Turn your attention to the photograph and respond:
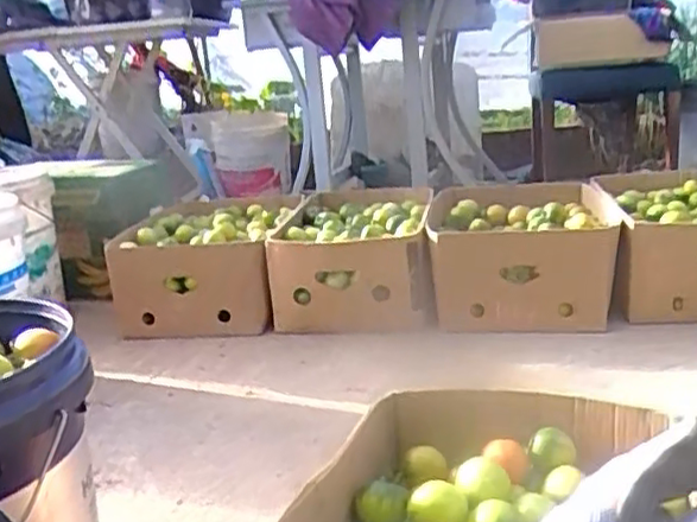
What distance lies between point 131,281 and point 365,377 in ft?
2.15

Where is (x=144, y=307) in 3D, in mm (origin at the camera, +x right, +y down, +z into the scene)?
(-454, 104, 1759)

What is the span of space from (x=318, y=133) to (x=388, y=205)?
0.95 metres

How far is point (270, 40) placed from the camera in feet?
7.40

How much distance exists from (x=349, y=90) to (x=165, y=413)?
66.74 inches

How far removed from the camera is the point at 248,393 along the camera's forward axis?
1.44 m

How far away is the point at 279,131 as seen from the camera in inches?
108.13

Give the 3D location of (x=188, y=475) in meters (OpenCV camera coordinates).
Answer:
(-0.235, 0.314, 1.159)

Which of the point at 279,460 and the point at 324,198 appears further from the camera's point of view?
the point at 324,198

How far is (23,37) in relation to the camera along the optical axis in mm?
2515

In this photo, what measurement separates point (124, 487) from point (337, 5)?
1339mm

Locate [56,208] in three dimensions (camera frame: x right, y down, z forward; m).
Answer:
(-0.728, -0.132, 1.975)

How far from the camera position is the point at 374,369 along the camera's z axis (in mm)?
1463

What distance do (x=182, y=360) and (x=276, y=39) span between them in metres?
1.07

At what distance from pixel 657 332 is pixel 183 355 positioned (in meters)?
0.95

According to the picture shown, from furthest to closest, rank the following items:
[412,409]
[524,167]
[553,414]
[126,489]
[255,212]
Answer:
1. [524,167]
2. [255,212]
3. [126,489]
4. [412,409]
5. [553,414]

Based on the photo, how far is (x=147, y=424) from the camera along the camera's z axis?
4.468 feet

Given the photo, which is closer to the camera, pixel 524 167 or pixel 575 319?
pixel 575 319

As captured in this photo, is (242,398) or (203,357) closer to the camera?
(242,398)

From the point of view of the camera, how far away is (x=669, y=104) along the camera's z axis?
106.60 inches

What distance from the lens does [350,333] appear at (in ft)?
5.36

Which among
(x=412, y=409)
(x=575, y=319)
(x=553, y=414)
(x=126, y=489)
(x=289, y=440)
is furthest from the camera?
(x=575, y=319)

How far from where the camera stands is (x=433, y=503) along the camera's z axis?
757mm
